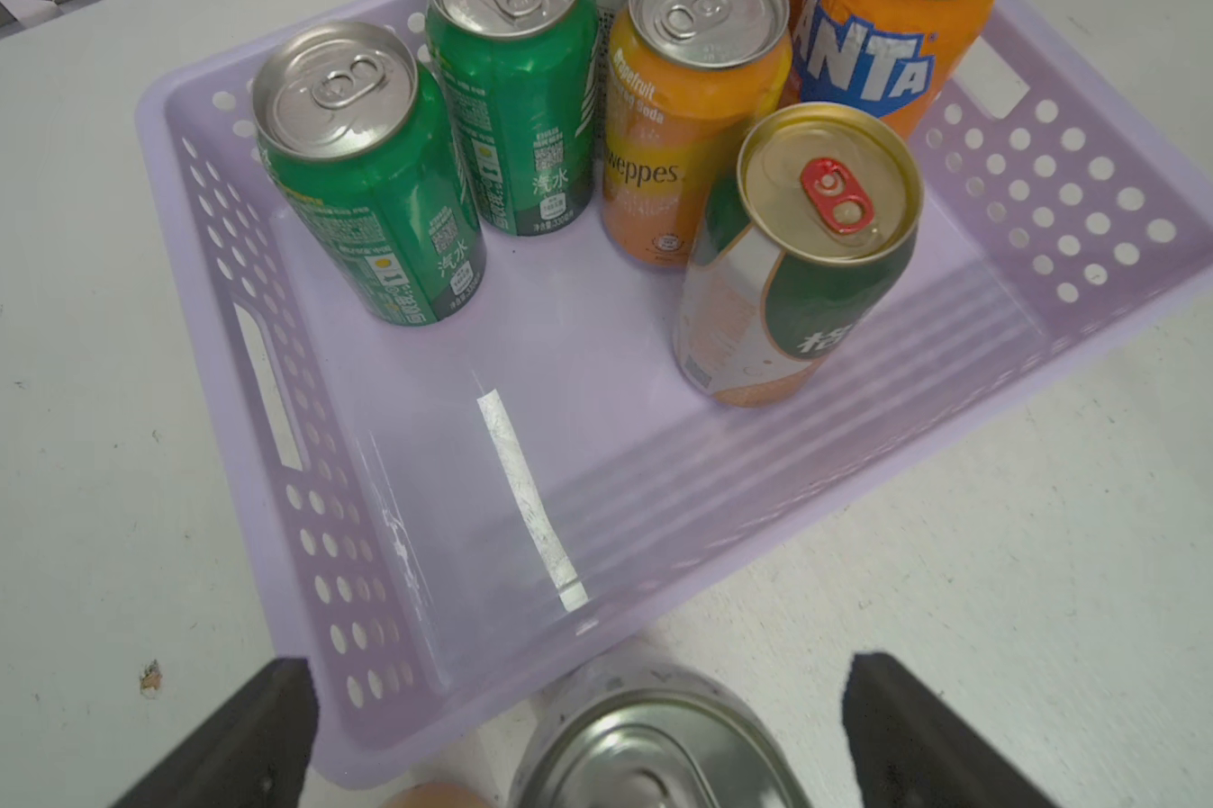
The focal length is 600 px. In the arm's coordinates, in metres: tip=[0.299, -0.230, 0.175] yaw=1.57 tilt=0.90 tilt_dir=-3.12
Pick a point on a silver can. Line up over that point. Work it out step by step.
Silver can: at (655, 761)
Where the gripper would land: (565, 646)
Error right in the image: about 0.017 m
Error up in the image: about -0.014 m
Image right, in the arm's axes = (cos(yaw), sin(yaw)) = (cos(1.57), sin(1.57)) = (0.001, 1.000)
Image up, in the arm's axes = (-sin(yaw), cos(yaw)) = (-1.000, 0.001)
Move = error right * image right + error up * image up = 0.017 * (0.001, 1.000) + (-0.014) * (-1.000, 0.001) = (0.014, 0.017) m
Target = tip + move = (0.299, -0.230) + (0.014, 0.017) = (0.313, -0.213) m
Distance to move = sqrt(0.014^2 + 0.017^2) = 0.022 m
Lined up already (within 0.02 m)? 0.022 >= 0.02, so no
